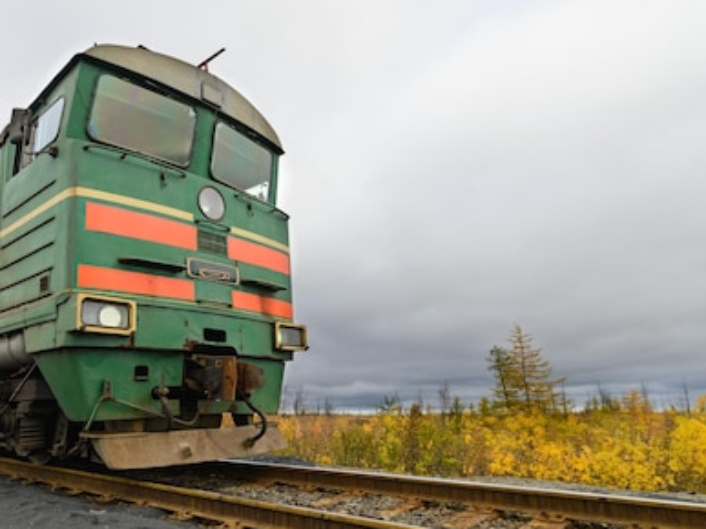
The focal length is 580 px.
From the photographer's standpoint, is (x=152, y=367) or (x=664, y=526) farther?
(x=152, y=367)

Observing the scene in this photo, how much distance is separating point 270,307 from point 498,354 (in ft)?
43.6

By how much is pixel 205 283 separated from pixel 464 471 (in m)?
4.53

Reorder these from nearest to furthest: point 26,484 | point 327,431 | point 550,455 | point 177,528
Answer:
point 177,528 < point 26,484 < point 550,455 < point 327,431

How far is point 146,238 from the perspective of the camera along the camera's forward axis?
17.0 feet

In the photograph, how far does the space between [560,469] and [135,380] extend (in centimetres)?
590

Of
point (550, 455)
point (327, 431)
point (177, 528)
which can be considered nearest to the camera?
point (177, 528)

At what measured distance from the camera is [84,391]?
459 cm

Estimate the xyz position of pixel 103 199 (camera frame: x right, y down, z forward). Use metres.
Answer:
(-2.23, -0.58, 4.91)

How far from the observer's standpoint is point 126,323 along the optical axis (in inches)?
187

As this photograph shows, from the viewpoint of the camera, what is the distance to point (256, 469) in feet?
20.1

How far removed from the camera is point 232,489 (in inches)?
211

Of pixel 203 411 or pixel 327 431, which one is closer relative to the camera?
pixel 203 411

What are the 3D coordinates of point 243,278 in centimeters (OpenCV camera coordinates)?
(-118, 14, 606)

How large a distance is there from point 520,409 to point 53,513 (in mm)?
14284

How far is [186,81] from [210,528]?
4.44m

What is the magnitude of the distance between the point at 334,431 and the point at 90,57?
788 centimetres

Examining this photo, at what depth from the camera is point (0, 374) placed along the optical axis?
5981mm

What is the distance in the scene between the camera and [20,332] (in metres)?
5.21

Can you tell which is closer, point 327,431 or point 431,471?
point 431,471

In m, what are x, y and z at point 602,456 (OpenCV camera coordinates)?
(3.14, 2.47, 7.92)

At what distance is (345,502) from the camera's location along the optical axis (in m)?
4.83

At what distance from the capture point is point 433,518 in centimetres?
430
